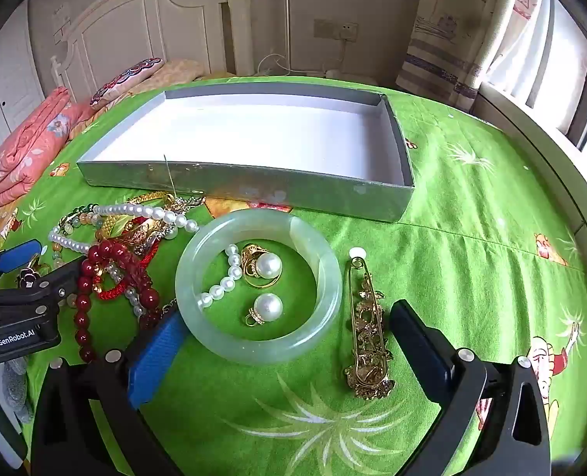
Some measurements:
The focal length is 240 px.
Between the surface at (414, 163) and the surface at (93, 262), the one closer to the camera is the surface at (93, 262).
In this image, the depth of the surface at (263, 388) is roughly 92 mm.
As far as I can tell, the surface at (334, 425) is 81 mm from the camera.
In camera coordinates, the surface at (241, 131) has a depth of 213 mm.
